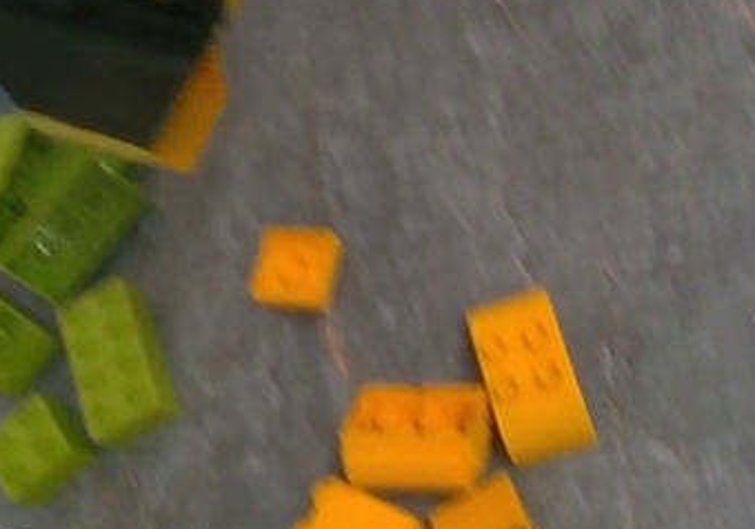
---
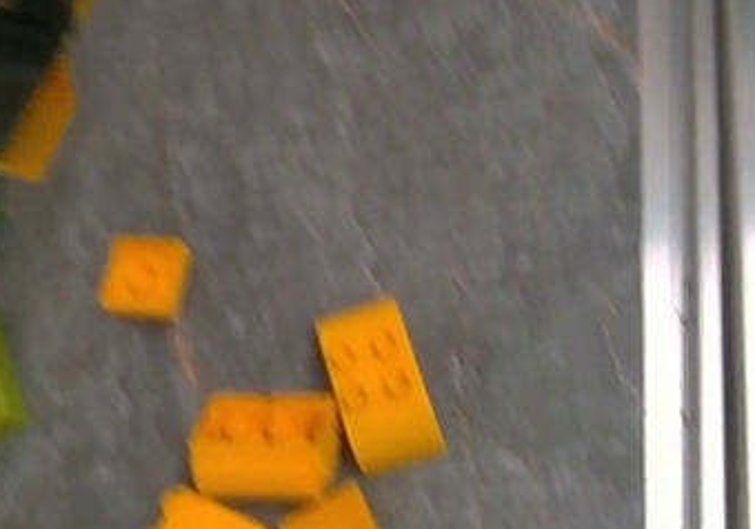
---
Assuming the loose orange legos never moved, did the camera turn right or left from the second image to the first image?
left
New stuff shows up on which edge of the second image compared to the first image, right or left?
right
